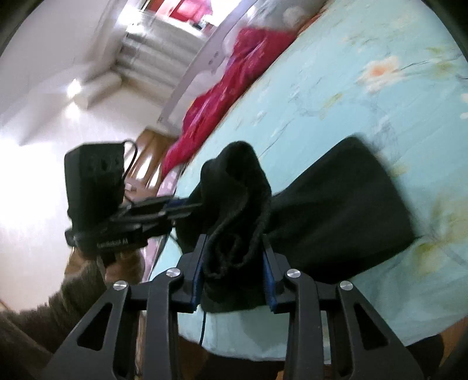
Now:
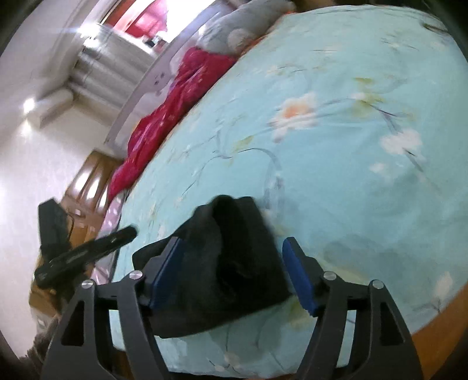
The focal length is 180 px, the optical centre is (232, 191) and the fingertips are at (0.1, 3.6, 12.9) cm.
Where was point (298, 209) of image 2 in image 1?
[413, 148]
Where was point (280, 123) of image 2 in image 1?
[369, 81]
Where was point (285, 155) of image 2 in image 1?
[385, 104]
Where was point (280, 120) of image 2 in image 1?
[367, 79]
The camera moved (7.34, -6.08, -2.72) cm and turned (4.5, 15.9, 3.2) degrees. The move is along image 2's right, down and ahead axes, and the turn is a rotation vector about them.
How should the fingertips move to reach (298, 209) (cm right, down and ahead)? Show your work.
Same point in image 1: (413, 148)
Lens distortion: too large to triangulate
Depth ≈ 18.9 cm
Right of the camera ≈ 7.3 cm
Down from the camera ≈ 2.0 cm
From the fingertips = (right, down, depth) − fingertips = (7.3, 2.0, 18.9) − (0.1, 3.6, 12.9) = (7.2, -1.6, 6.0) cm
Between the fingers? no
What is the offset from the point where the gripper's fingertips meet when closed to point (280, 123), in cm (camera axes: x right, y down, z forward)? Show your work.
Same point in image 1: (369, 81)
Lens distortion: too large to triangulate
Depth ≈ 27.7 cm
Right of the camera ≈ 8.1 cm
Down from the camera ≈ -11.3 cm
From the fingertips = (right, down, depth) − fingertips = (8.1, -11.3, 27.7) − (0.1, 3.6, 12.9) = (8.0, -14.9, 14.8) cm
Between the fingers? no
